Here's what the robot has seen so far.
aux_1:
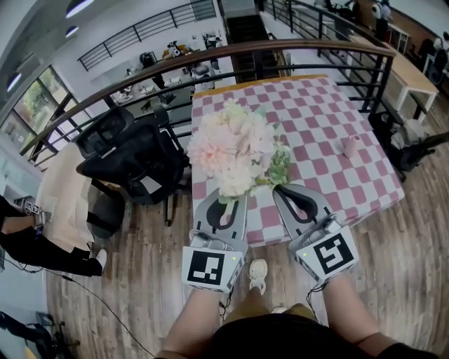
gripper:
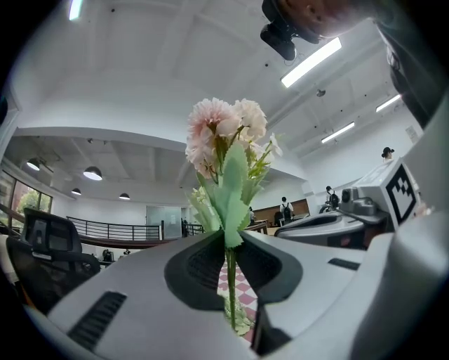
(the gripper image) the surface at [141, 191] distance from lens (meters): 5.5
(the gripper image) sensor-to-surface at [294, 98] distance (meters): 2.3
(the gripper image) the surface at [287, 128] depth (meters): 3.3
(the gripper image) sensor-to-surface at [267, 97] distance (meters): 2.4
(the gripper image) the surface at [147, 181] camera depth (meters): 5.8
